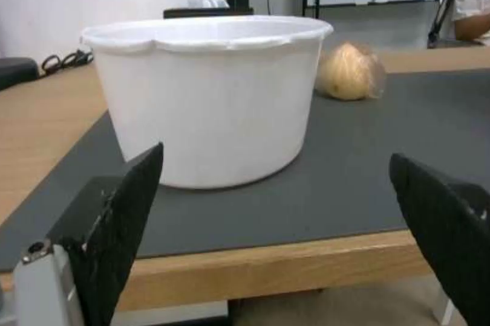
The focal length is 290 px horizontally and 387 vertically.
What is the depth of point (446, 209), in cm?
9.3
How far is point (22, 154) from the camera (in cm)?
32.4
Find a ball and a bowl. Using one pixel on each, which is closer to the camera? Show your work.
Ball: pixel (349, 70), depth ≈ 42.4 cm
Bowl: pixel (204, 94), depth ≈ 21.2 cm
Depths: 21.2 < 42.4
Closer to the camera: bowl
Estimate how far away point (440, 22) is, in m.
2.032
